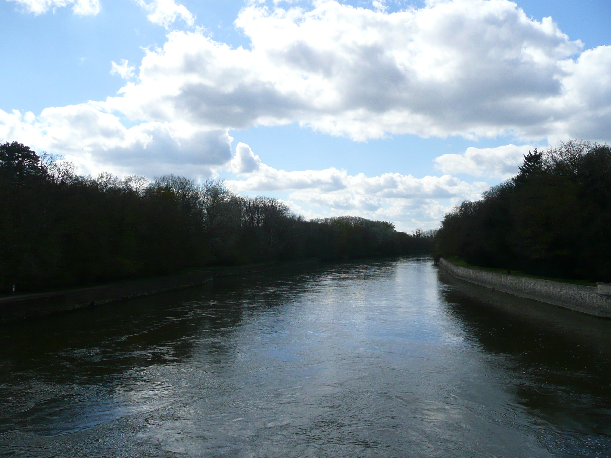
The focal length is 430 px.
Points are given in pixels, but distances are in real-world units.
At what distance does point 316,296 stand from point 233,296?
6.65m

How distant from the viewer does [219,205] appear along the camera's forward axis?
58548 millimetres

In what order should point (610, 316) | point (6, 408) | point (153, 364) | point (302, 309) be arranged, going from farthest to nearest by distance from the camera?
point (302, 309), point (610, 316), point (153, 364), point (6, 408)

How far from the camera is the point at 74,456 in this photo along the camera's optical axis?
788cm

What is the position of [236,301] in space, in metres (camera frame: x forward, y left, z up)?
(30.80, 5.01, -5.28)

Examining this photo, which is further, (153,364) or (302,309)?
(302,309)

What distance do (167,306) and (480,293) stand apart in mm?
24979

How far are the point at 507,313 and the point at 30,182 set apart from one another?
101 feet

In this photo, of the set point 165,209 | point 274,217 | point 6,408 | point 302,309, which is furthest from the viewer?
point 274,217

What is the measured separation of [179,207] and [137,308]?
107ft

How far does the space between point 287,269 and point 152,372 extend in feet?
184

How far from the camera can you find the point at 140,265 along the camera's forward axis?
37278 millimetres

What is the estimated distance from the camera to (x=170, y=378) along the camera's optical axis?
41.2 ft

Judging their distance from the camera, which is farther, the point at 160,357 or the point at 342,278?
the point at 342,278

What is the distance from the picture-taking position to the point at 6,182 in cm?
2540

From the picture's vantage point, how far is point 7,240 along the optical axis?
938 inches

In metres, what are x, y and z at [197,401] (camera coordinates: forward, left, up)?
(10.65, 2.70, -4.30)

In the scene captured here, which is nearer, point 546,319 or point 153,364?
point 153,364

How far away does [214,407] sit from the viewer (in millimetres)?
10253

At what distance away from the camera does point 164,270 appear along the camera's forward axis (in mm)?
42618

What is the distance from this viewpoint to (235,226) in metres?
59.1

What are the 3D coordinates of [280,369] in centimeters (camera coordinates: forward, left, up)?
(1345, 79, -443)

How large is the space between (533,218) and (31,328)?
1320 inches
